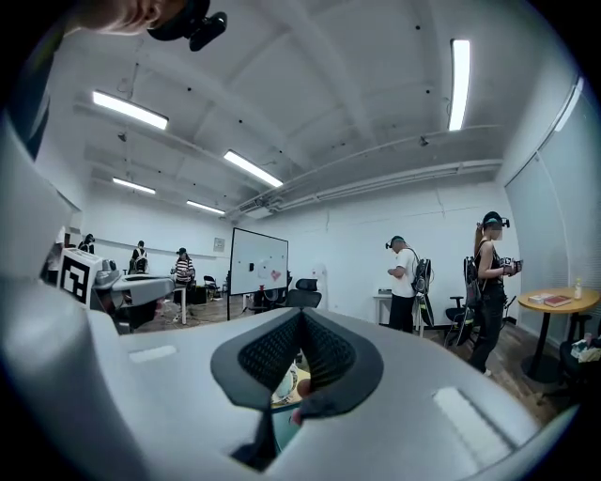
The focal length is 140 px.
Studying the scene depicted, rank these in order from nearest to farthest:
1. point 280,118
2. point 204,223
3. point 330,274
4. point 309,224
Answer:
1. point 280,118
2. point 330,274
3. point 309,224
4. point 204,223

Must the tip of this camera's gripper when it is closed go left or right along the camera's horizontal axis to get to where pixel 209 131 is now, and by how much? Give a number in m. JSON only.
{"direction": "left", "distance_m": 1.756}

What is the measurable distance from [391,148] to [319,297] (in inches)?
113.12

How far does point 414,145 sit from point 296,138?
229.8 cm

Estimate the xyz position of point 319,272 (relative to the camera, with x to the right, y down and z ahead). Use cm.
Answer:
(33.9, 74.5, 294.6)

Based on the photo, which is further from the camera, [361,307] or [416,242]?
[361,307]

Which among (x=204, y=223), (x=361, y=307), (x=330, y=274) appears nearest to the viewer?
(x=361, y=307)

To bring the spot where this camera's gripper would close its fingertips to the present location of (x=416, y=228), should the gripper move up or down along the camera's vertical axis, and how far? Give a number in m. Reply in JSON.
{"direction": "up", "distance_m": 0.217}

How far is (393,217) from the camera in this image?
2370 millimetres

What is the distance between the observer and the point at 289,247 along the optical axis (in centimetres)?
371.3

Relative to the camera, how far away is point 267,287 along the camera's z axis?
209.0 centimetres

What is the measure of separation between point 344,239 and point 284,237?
172.1 centimetres

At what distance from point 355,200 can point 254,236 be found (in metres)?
2.189

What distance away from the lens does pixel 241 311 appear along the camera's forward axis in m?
3.037

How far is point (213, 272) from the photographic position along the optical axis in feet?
15.075

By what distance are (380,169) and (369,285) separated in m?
2.403

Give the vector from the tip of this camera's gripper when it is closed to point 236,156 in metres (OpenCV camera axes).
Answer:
(-0.987, -1.253, 1.683)

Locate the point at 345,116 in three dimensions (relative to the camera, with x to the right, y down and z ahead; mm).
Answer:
(698, -2068, 1899)

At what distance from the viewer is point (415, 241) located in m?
2.084

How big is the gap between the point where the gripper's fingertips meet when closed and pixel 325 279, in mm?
3039

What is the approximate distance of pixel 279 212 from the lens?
13.760 ft

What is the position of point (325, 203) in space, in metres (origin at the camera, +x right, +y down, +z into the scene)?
(0.520, -0.837, 3.327)

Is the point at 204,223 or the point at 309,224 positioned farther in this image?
the point at 204,223

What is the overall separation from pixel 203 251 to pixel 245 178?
3.166 m

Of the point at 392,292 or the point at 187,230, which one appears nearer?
the point at 392,292

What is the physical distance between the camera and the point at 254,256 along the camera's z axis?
6.366 ft

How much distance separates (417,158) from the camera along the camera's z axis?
6.979 ft
